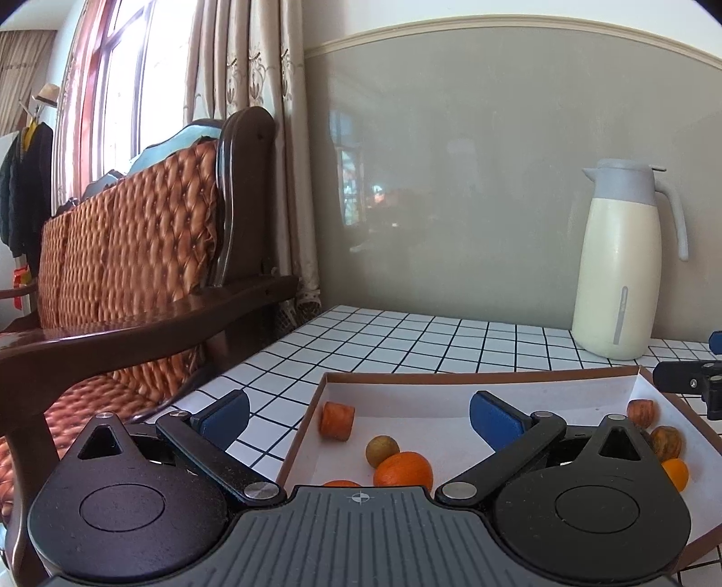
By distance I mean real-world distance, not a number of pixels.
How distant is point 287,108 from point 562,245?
571mm

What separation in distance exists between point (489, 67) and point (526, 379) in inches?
20.72

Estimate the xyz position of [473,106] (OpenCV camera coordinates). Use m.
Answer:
(0.197, -0.358, 0.484)

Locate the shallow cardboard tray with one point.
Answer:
[451,378]

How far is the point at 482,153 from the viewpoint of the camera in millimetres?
505

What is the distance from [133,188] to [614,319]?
1002 millimetres

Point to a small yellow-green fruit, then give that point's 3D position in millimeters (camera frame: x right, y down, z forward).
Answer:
(381,450), at (16, 99, 226)

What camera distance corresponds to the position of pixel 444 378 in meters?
0.29

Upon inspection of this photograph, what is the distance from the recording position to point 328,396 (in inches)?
11.50

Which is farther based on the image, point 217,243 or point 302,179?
point 302,179

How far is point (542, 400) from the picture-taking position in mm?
278

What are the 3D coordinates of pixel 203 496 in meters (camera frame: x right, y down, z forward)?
(-0.031, 0.037, 0.055)

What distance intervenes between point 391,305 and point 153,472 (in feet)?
1.99

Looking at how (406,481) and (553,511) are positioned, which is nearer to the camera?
(553,511)

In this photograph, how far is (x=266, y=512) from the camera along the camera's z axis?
0.175ft

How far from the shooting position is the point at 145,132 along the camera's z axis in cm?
101.8

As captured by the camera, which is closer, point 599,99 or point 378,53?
point 599,99

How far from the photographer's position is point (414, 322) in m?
0.55

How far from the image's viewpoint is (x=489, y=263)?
553mm
